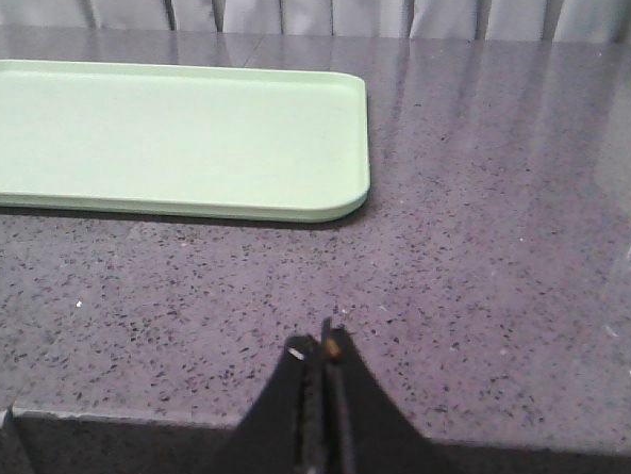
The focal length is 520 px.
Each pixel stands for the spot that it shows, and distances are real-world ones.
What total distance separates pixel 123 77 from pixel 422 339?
411 mm

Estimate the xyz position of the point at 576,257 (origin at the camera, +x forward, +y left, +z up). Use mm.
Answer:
(265, -130, -10)

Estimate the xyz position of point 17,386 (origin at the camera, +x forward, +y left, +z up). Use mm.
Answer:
(187, 106, -53)

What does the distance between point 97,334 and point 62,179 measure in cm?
14.5

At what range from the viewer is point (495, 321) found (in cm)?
22.2

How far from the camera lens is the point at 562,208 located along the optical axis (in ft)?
1.008

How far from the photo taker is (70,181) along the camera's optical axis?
1.030ft

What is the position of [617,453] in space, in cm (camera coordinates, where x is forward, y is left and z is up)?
(17.1, -9.7, -6.9)

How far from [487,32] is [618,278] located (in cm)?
53.4

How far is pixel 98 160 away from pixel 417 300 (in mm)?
229

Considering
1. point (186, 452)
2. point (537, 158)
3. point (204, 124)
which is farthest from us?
point (204, 124)

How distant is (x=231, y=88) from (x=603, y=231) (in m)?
0.330

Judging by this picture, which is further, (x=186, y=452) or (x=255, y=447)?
(x=186, y=452)

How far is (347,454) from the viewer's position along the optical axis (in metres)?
0.070

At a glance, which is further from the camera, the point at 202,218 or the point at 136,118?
the point at 136,118

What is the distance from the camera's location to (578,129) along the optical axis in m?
0.417

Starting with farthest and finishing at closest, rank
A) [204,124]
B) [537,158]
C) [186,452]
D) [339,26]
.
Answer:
[339,26], [204,124], [537,158], [186,452]

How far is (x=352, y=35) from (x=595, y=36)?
0.313 meters

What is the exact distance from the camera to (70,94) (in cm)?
45.0

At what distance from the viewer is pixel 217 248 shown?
0.264 meters

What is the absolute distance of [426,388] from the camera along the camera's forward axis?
0.191m

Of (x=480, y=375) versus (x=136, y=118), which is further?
(x=136, y=118)

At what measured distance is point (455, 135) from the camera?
400 millimetres
